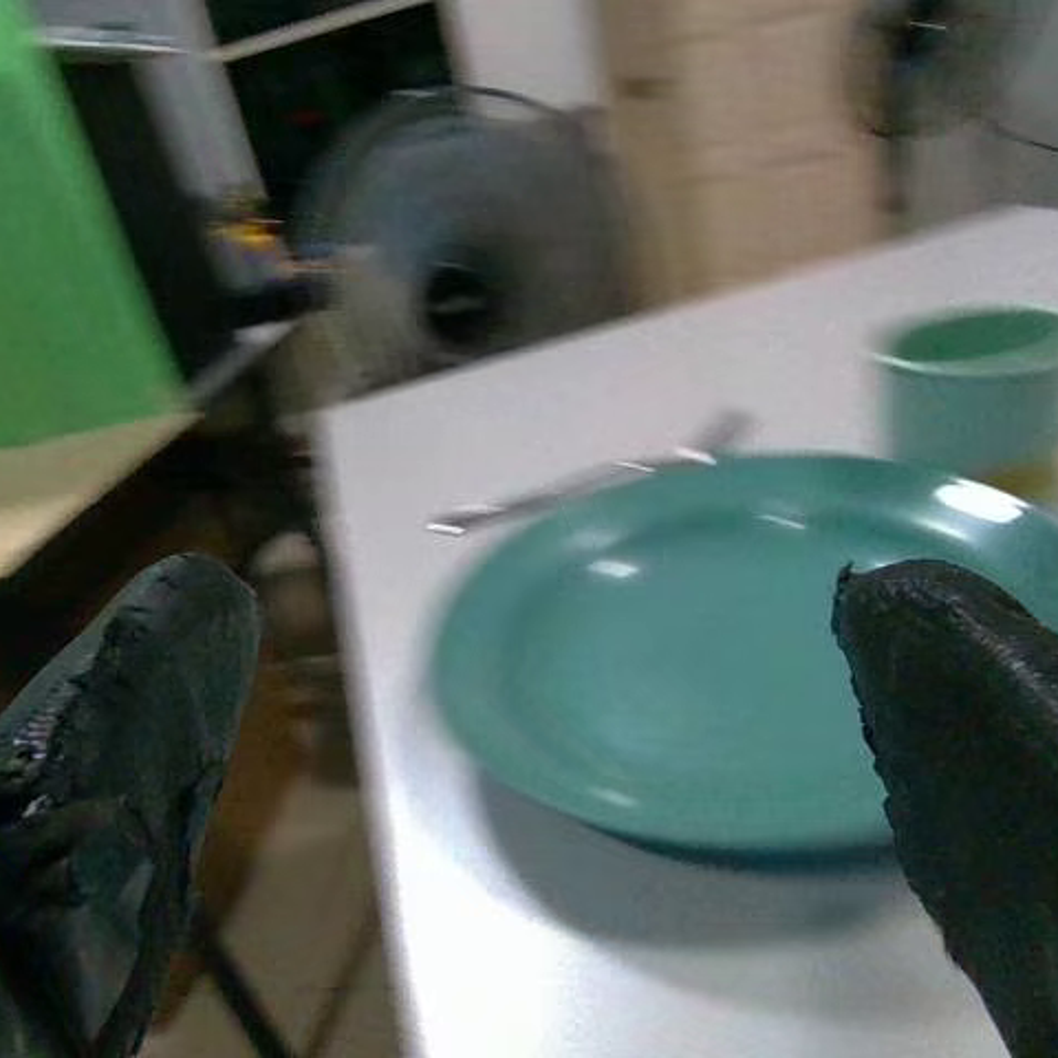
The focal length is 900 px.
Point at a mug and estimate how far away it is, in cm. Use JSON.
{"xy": [995, 391], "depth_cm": 34.4}
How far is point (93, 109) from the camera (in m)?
0.861
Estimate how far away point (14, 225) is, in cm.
85.2
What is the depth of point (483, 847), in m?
0.289
